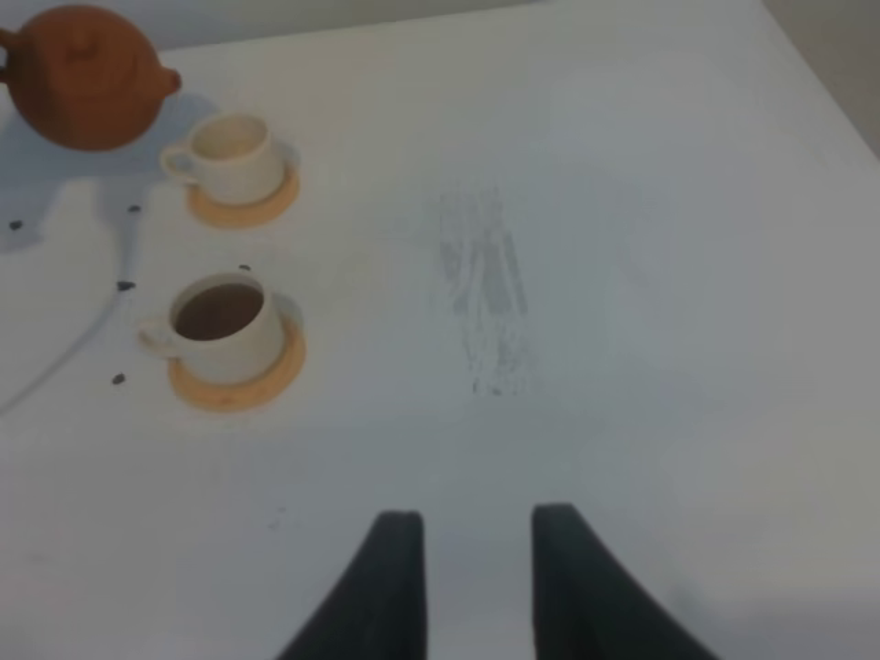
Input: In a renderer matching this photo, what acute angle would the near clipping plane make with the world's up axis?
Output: 48 degrees
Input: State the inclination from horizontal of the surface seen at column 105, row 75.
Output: 57 degrees
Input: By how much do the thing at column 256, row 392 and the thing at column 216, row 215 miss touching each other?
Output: 94 mm
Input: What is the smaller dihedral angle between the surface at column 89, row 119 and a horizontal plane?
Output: 85 degrees
